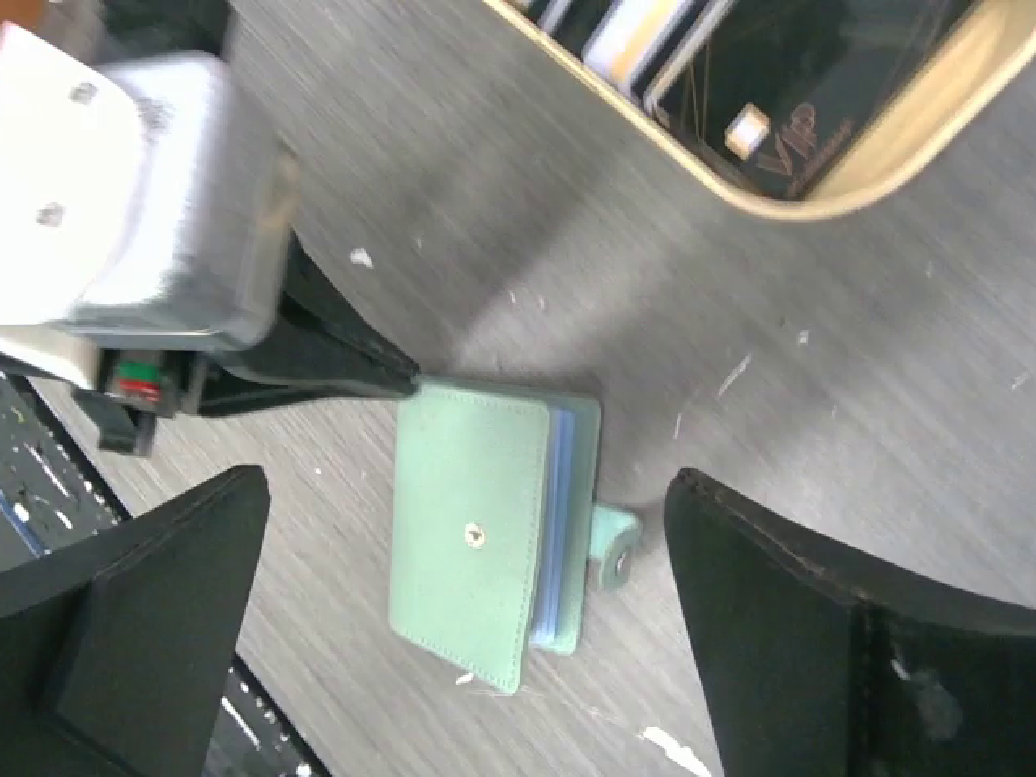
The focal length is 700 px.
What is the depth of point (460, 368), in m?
0.28
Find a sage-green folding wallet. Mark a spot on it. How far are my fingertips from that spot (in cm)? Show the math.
Where the fingertips would meet: at (459, 482), depth ≈ 14.9 cm
Sage-green folding wallet: at (499, 522), depth ≈ 24.5 cm
Forward = object depth − fingertip depth = 24.5 − 14.9 = 9.6 cm
Right of the fingertips ≈ 1.2 cm
Down from the fingertips ≈ 2.5 cm
Total distance = √(forward² + right² + down²) = √(9.6² + 1.2² + 2.5²) = 10.0 cm
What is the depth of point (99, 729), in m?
0.08
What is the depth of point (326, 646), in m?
0.32
